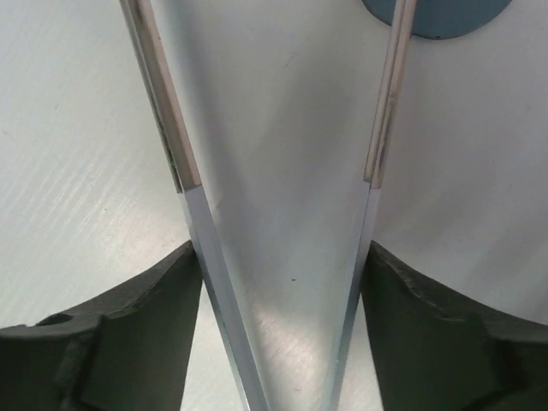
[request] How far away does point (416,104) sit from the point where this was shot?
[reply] Point (416,104) sits about 142 mm away.
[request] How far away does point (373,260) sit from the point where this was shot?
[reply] Point (373,260) sits about 124 mm away.
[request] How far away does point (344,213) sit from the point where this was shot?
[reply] Point (344,213) sits about 151 mm away.
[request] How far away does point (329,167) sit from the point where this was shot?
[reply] Point (329,167) sits about 149 mm away.
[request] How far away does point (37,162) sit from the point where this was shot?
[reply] Point (37,162) sits about 159 mm away.
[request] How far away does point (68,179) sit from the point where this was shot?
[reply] Point (68,179) sits about 159 mm away.
